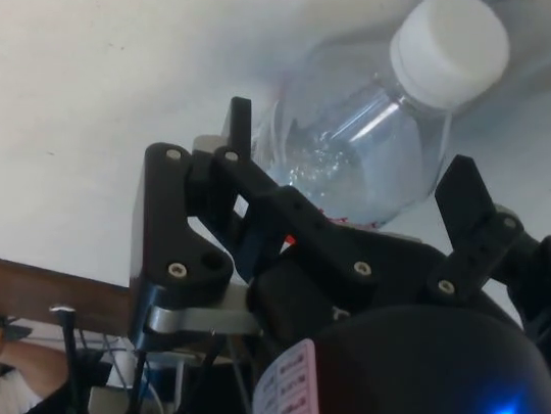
[request] Tell which is farther away: the spot at (52, 313) or the spot at (350, 173).
[reply] The spot at (52, 313), I'd say.
[request] how much further back is the spot at (98, 62) compared to the spot at (279, 163)
Roughly is fine.
[reply] Something like 4cm.
[request] Would you say the spot at (36, 272) lies more than 200cm from where the camera is?
[reply] no
[request] From where this photo was taken, how far away is the spot at (144, 359)? Roughly is fine.
[reply] 122cm from the camera.
[request] In this picture, how far from the camera is the spot at (170, 369)? Roughly is fine.
[reply] The camera is 166cm from the spot at (170, 369).
[request] Give the 3D distance separating the spot at (170, 369) and the spot at (279, 163). Roughly is fine.
[reply] ~153cm
[request] how far the spot at (36, 272) from the spot at (52, 313)
Roughly is fine.
[reply] I'd say 26cm.
